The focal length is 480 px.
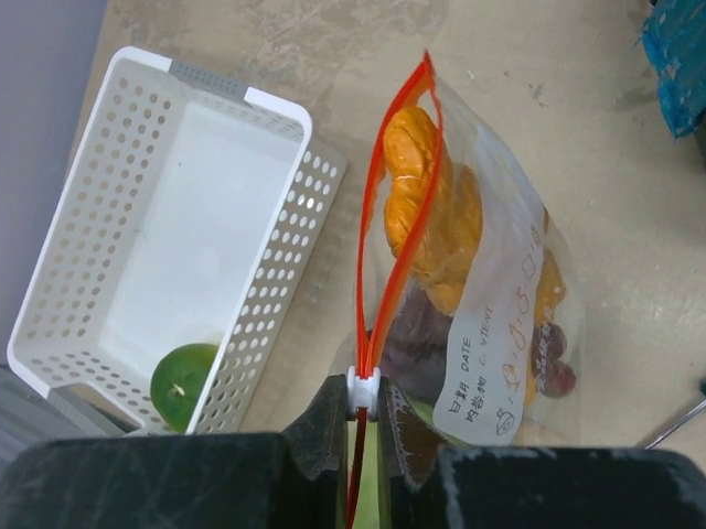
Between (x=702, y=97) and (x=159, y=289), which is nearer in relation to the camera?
(x=702, y=97)

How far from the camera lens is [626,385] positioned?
311 mm

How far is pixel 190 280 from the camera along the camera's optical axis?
0.46m

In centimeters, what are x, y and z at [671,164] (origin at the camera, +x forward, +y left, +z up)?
(31.1, -21.3, 6.7)

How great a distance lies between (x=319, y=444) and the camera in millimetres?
87

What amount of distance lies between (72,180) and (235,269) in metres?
0.15

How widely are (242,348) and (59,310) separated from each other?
0.21m

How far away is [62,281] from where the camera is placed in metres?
0.45

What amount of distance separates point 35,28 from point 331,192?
38.0 cm

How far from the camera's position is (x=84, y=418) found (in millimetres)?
388

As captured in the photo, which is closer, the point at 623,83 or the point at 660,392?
the point at 660,392

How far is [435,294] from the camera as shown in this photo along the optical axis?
166mm

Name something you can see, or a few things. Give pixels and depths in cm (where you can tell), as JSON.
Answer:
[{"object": "white basket", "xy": [226, 94], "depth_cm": 35.6}, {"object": "clear zip-top bag", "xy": [496, 320]}]

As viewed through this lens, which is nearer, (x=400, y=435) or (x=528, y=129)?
(x=400, y=435)

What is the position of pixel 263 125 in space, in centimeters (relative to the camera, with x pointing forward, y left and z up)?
(42.1, 7.8, 12.2)

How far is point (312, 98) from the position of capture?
425 mm

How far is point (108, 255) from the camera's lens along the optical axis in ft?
1.55

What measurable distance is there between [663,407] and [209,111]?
0.45 meters
